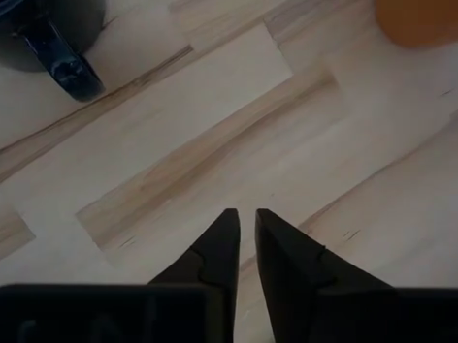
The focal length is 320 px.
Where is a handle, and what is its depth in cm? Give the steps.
Location: (66, 65)
Edge pixels: (49, 72), (73, 51)
Apparent size = √((73 − 49)² + (72 − 51)²) = 32 px
Real size ≈ 1.4 cm
Distance from the camera = focal length × real size ÷ apparent size = 320 × 1.4 ÷ 32 = 14.0 cm
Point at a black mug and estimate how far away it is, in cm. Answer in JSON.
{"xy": [32, 31], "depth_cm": 13.3}
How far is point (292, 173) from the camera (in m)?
0.226
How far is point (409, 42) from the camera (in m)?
0.218
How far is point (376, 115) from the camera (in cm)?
23.2
